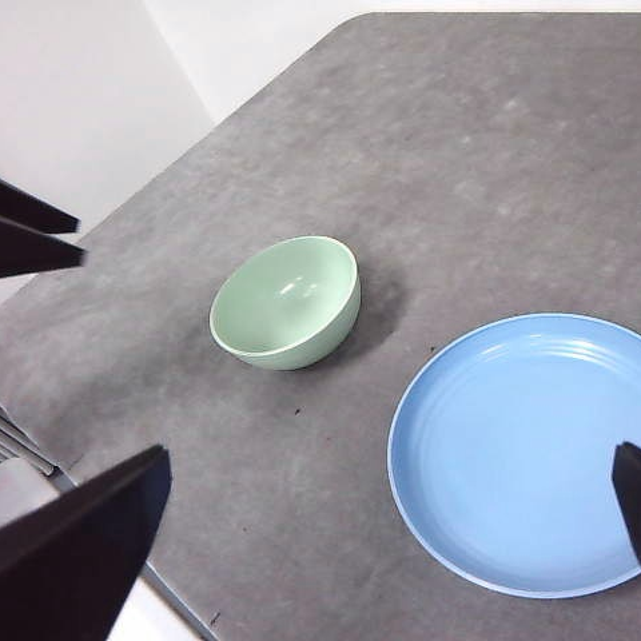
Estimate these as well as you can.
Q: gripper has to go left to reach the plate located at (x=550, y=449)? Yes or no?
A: No
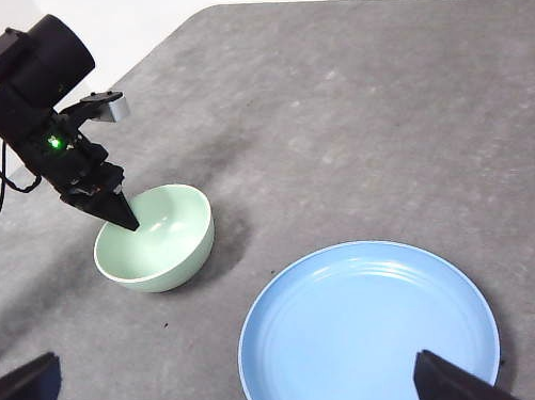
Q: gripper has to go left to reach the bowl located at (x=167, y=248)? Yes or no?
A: Yes
